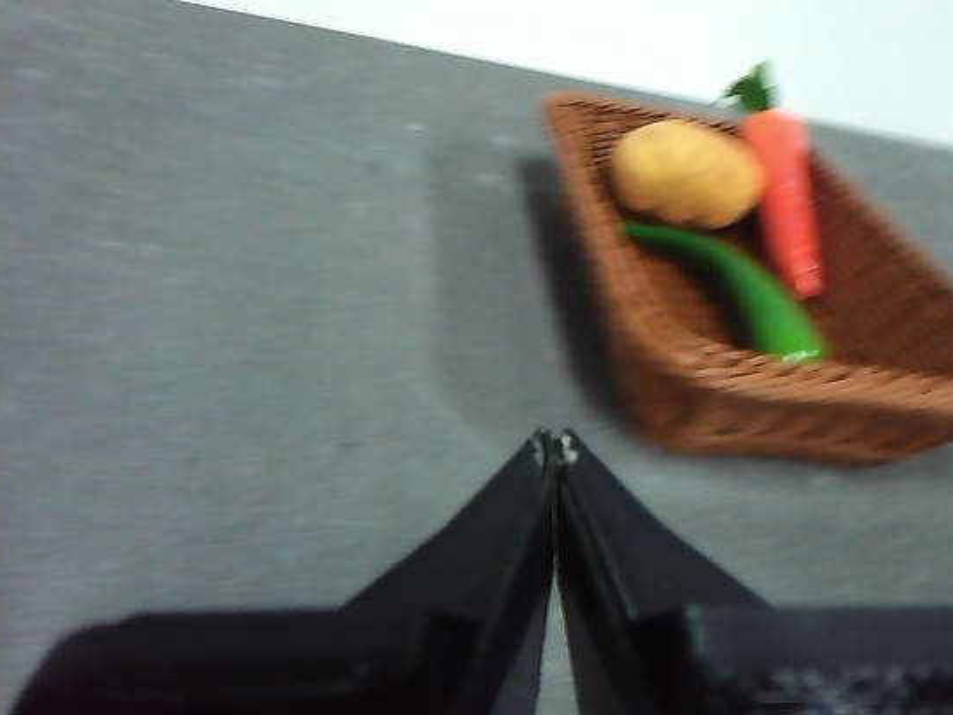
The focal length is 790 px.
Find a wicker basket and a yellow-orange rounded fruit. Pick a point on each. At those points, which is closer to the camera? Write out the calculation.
Wicker basket: at (897, 403), depth ≈ 30.0 cm
Yellow-orange rounded fruit: at (691, 176), depth ≈ 46.9 cm
Comparison: 30.0 < 46.9
Closer to the camera: wicker basket
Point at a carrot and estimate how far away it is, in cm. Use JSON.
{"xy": [776, 135], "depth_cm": 50.6}
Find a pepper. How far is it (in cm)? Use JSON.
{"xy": [780, 330], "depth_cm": 35.9}
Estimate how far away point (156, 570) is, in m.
0.235
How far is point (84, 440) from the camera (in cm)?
26.7
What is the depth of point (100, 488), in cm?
25.3
